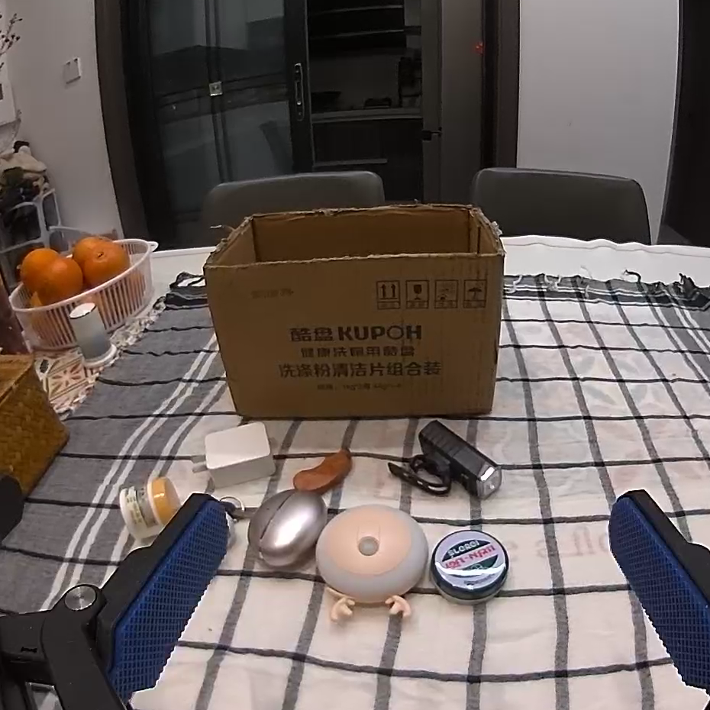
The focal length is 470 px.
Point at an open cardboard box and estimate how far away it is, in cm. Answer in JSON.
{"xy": [360, 314], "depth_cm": 35.2}
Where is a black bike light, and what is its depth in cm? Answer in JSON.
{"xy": [459, 470], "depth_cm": 33.5}
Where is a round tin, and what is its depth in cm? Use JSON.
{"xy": [471, 566], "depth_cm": 27.0}
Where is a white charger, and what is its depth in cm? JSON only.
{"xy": [240, 455], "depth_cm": 34.7}
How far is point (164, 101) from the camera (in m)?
1.45
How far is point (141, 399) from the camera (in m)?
0.44
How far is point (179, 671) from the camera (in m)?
0.21
